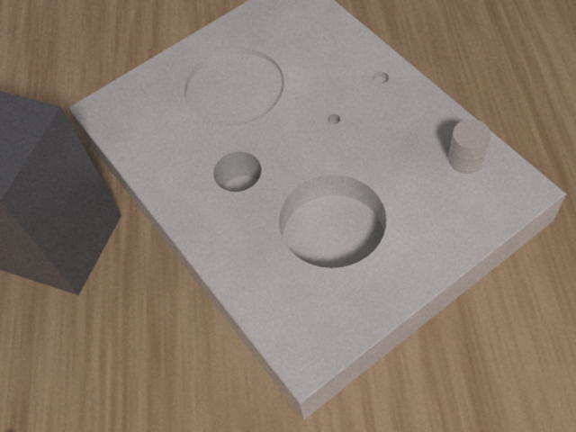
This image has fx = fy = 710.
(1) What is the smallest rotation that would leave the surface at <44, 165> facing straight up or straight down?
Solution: About 90 deg
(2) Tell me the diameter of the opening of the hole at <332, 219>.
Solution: About 4cm
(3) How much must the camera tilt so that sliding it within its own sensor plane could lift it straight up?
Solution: About 59 deg
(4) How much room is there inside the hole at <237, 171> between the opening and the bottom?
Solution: About 2cm
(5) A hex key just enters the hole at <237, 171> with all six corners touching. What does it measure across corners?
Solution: About 2cm
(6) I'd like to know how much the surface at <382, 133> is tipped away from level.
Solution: About 0 deg
